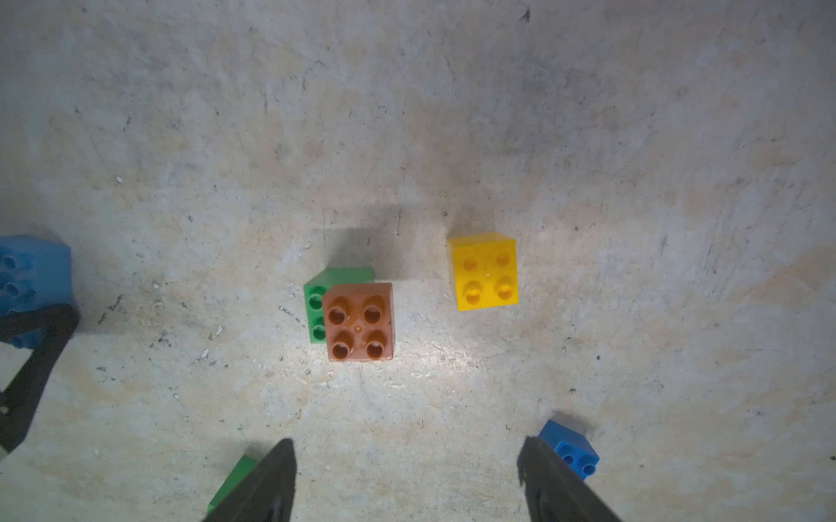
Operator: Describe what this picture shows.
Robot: Colourful toy building bricks in yellow, brown, green and blue are spread over a worn, pale grey and beige surface, with dark gripper fingers at the bottom edge and another dark claw-like part by a blue brick on the left.
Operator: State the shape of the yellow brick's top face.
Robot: The yellow brick's top face is roughly square.
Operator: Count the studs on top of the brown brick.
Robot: There are four studs on top of the brown brick.
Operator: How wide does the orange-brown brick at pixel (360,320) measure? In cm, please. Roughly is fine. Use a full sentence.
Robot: A grasp on the orange-brown brick at pixel (360,320) requires a jaw opening of about 3 cm.
